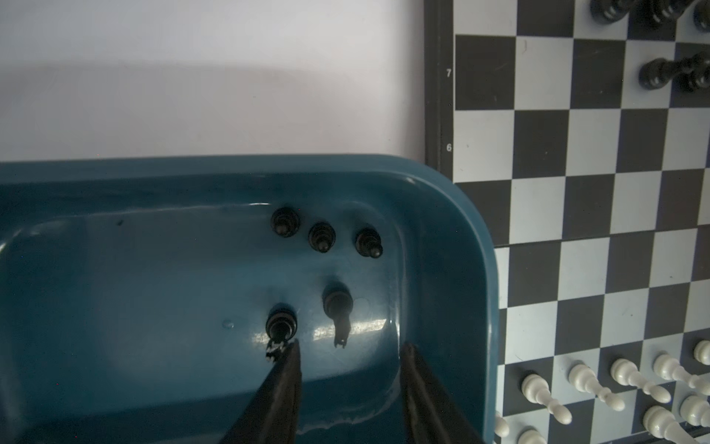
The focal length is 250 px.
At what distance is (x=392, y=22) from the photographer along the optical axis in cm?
14.0

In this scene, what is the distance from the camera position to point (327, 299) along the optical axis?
0.145 metres

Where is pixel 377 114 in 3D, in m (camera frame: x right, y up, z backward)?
(0.015, 0.055, -0.145)

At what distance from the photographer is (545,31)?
13.5cm

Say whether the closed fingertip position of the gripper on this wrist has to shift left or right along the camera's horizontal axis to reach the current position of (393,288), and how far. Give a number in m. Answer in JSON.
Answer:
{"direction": "right", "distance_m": 0.026}

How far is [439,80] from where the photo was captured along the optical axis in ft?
0.420

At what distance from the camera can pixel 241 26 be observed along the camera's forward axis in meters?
0.130

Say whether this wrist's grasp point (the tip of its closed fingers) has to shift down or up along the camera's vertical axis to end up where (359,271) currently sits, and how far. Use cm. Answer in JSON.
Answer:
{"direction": "up", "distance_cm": 2.0}

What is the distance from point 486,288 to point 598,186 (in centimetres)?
12.2

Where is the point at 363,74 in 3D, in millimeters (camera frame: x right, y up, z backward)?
(7, 75, -141)

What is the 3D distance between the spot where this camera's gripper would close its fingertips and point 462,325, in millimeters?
53

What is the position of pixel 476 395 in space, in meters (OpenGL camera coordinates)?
(0.053, -0.072, -0.106)

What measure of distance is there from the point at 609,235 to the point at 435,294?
0.127m

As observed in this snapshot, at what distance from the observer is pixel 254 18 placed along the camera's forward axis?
0.131 metres

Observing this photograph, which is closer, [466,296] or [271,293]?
[466,296]

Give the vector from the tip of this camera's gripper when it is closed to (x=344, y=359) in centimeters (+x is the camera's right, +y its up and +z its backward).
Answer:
(-0.4, -3.1, -5.9)

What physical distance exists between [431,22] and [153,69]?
0.142 meters

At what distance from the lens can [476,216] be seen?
0.299 ft

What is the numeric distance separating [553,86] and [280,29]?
0.153 meters

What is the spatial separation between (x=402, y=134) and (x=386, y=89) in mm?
25

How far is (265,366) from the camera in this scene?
0.490ft

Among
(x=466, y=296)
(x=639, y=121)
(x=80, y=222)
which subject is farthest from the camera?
(x=639, y=121)

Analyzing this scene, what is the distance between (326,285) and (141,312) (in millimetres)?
102

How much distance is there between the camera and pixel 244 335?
0.146m

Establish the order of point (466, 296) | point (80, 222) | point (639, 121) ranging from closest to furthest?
1. point (466, 296)
2. point (80, 222)
3. point (639, 121)

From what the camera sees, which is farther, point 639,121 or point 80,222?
point 639,121

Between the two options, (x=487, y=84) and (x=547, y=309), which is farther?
(x=547, y=309)
